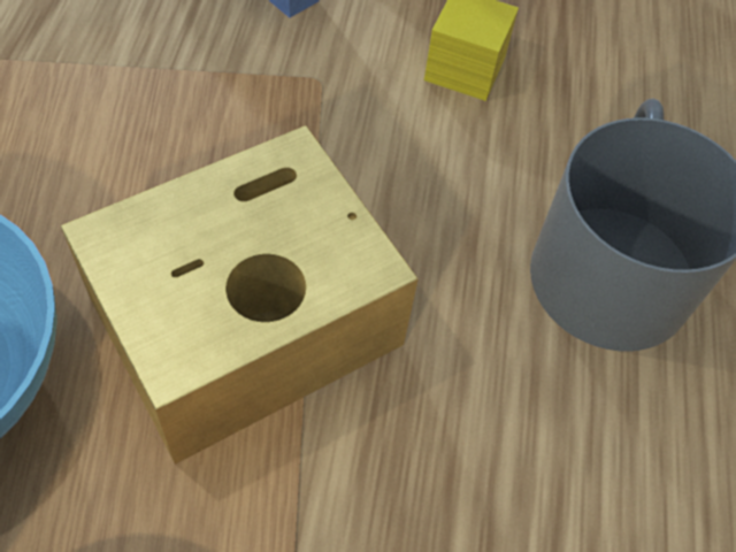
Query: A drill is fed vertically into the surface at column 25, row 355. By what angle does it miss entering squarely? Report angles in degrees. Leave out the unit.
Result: 42
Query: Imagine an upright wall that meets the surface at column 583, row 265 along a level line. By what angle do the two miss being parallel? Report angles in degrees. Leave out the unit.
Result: 1
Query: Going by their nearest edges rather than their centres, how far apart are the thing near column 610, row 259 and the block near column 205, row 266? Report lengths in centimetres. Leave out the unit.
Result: 8
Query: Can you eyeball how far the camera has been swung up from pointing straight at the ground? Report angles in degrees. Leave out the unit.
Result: 32
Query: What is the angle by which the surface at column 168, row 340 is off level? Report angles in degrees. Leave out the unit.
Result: 0
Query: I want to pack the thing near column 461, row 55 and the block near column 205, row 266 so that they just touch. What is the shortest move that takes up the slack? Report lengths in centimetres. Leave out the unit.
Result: 13
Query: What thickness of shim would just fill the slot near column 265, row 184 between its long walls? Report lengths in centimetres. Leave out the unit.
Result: 1
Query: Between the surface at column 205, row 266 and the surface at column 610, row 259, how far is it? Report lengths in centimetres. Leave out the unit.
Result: 19
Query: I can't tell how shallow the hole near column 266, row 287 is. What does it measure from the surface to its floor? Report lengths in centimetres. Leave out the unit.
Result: 6
